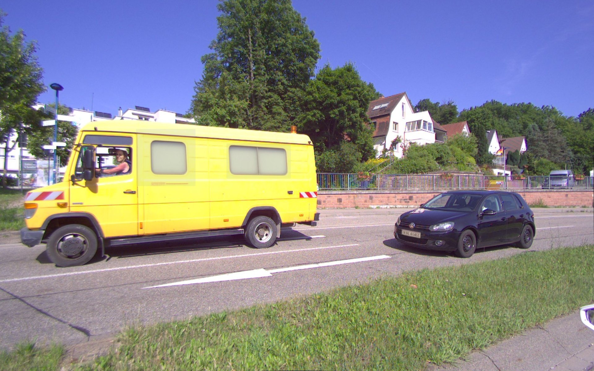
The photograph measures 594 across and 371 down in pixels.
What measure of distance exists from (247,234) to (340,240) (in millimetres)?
2595

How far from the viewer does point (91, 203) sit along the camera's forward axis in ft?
18.4

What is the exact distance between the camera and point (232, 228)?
7.43 m

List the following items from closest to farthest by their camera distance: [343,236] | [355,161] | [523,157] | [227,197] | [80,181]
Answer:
[80,181]
[227,197]
[343,236]
[355,161]
[523,157]

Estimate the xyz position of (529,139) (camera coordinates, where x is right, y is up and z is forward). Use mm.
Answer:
(54464, 11027, 72068)

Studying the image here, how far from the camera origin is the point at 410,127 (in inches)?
1561

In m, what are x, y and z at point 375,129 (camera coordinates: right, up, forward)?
(9.70, 7.16, 38.73)

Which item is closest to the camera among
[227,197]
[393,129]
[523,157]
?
[227,197]

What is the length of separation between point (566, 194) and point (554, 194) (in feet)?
4.89

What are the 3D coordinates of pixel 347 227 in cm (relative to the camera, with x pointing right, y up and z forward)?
(166, -133, 1053)

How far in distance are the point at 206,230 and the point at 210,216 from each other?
35 centimetres

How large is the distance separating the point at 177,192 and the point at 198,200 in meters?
0.47

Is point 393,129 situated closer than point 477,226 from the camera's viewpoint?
No

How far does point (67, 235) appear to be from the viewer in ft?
17.7

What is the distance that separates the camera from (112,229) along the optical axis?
5.77 metres

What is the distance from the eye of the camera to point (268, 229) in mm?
7524

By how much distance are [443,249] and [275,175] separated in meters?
4.34

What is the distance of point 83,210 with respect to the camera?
550 centimetres

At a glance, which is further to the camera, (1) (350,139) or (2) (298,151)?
(1) (350,139)

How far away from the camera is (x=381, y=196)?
19.9 metres

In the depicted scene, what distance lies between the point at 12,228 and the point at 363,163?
1089 inches

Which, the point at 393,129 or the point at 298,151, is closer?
the point at 298,151

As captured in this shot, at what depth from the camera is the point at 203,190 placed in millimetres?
6605
